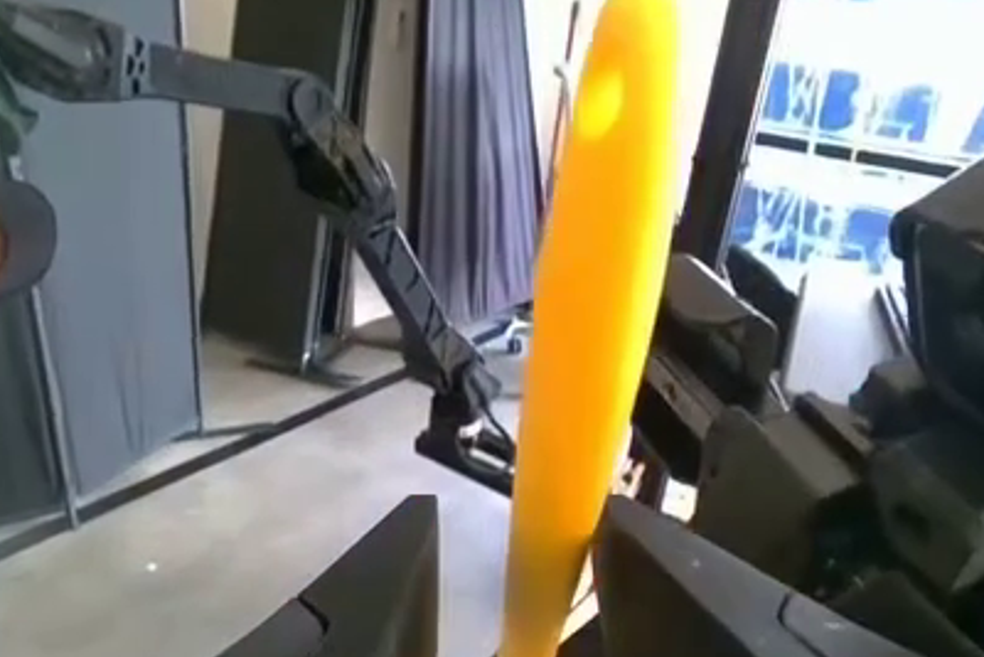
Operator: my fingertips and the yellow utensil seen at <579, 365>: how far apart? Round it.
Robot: 1 in
